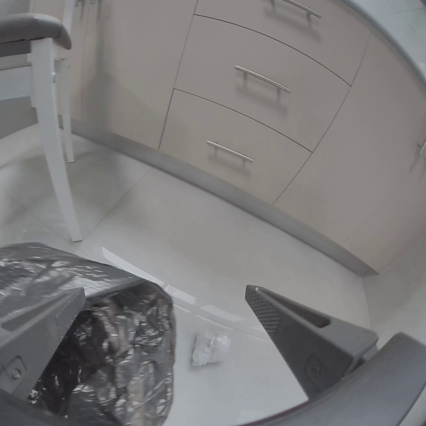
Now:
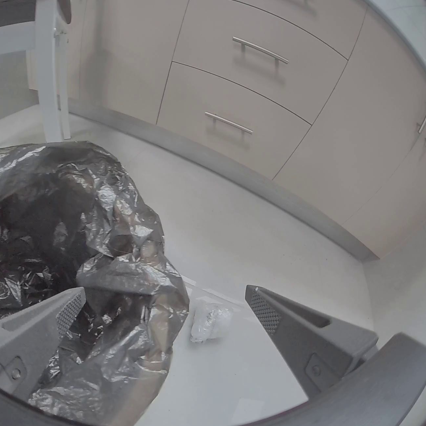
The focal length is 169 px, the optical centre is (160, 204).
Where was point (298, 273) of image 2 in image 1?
[296, 294]
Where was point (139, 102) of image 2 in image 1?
[142, 127]
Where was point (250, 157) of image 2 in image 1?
[250, 183]
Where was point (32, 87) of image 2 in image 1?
[34, 107]
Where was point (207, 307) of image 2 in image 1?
[207, 335]
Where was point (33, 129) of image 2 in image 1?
[37, 150]
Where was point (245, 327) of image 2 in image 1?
[243, 350]
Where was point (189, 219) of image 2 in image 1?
[191, 246]
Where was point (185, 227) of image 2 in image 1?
[187, 255]
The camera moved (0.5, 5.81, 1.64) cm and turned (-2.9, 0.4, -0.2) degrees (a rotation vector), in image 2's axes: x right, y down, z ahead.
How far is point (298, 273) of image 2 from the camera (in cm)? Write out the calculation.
Same point in image 1: (296, 294)
Lens distortion: too large to triangulate
Estimated depth ≈ 41.8 cm
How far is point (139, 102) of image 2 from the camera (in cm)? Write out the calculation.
Same point in image 1: (142, 127)
Lens distortion: too large to triangulate
Estimated depth ≈ 53.8 cm
